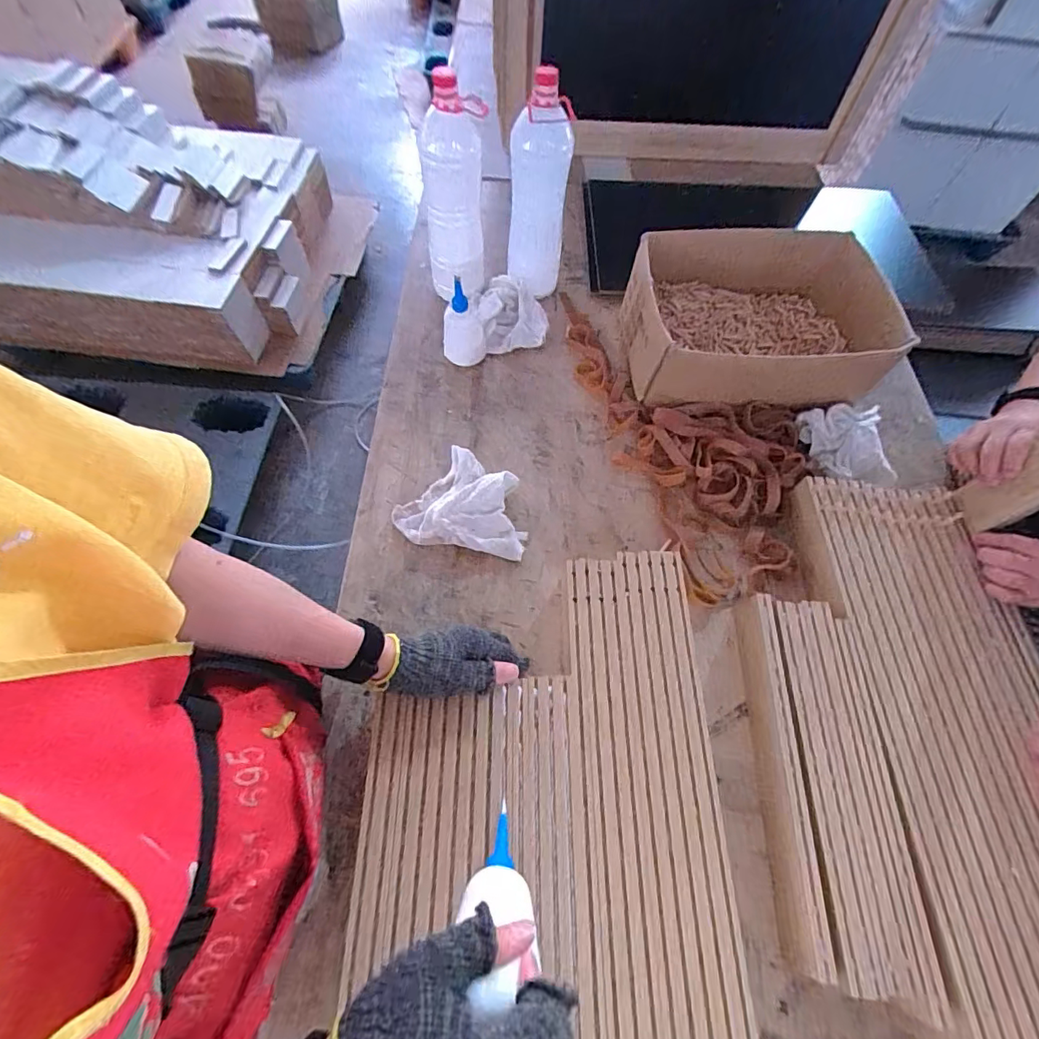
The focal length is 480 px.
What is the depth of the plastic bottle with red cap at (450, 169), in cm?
74.6
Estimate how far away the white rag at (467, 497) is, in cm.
65.2
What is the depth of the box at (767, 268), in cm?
74.5
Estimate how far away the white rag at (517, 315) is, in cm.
82.4
